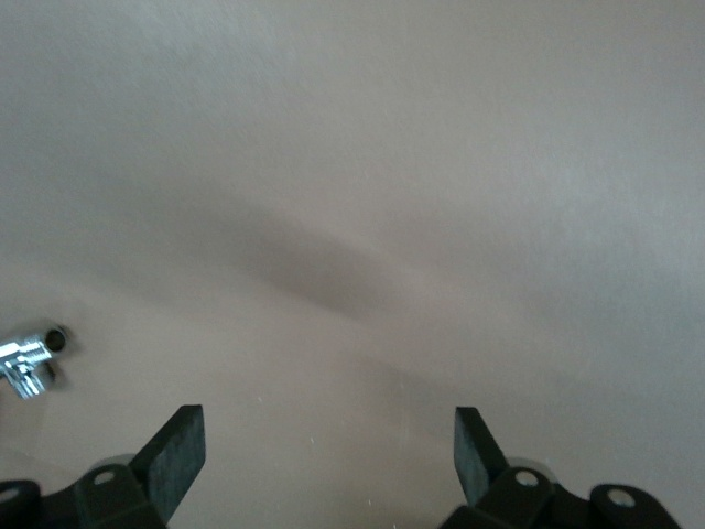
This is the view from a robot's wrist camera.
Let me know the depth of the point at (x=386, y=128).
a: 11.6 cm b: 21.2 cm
b
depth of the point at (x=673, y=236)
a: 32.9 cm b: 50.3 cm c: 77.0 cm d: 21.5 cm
d
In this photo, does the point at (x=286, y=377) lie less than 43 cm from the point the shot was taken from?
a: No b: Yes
b
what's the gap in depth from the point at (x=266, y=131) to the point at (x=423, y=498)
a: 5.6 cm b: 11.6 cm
a
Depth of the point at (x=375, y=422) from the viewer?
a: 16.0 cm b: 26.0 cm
b
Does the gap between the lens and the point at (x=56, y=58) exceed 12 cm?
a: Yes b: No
a
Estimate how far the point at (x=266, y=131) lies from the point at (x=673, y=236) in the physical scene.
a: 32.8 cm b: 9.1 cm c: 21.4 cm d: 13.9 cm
c
